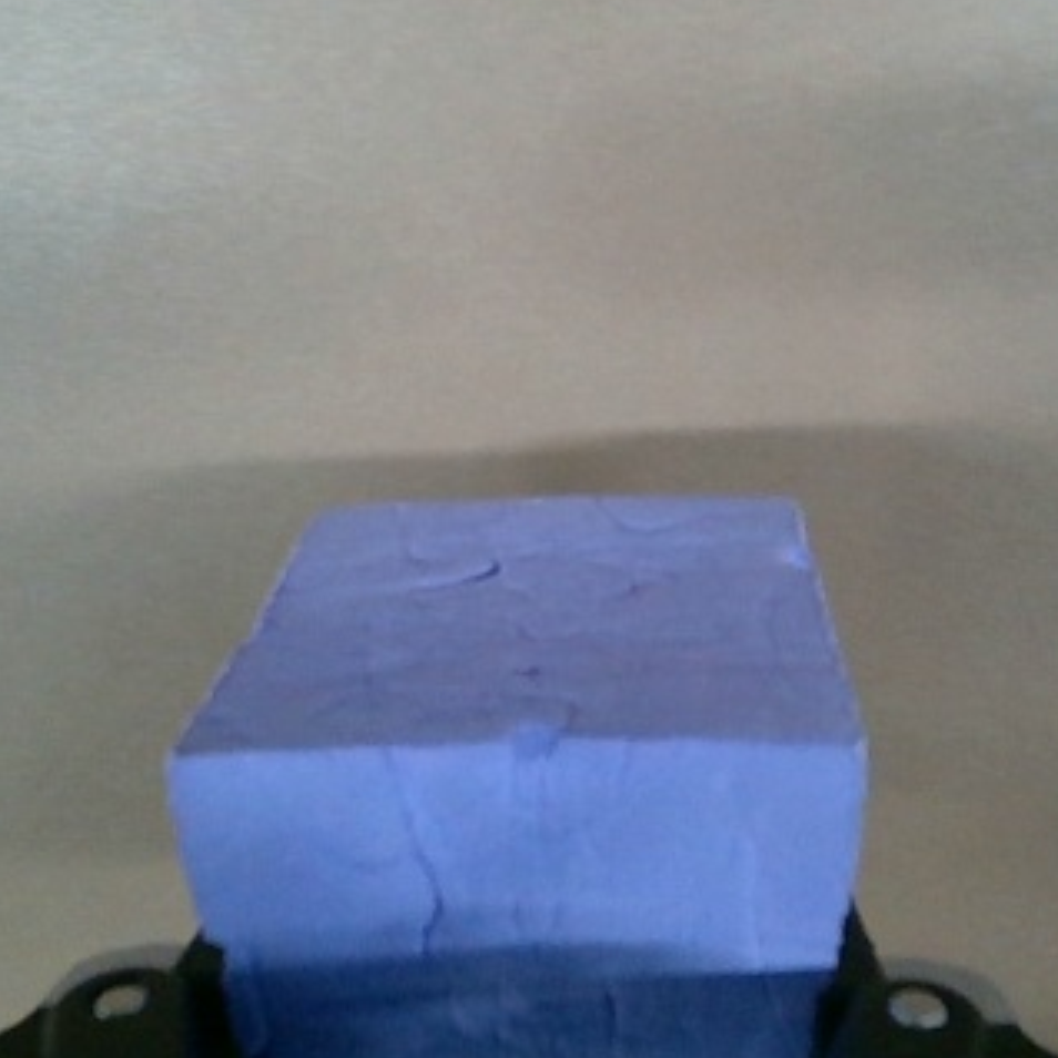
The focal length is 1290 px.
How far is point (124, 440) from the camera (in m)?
0.215
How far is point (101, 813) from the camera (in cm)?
23.3
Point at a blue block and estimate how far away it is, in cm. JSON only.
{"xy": [524, 773], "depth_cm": 10.9}
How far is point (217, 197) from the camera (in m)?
0.205
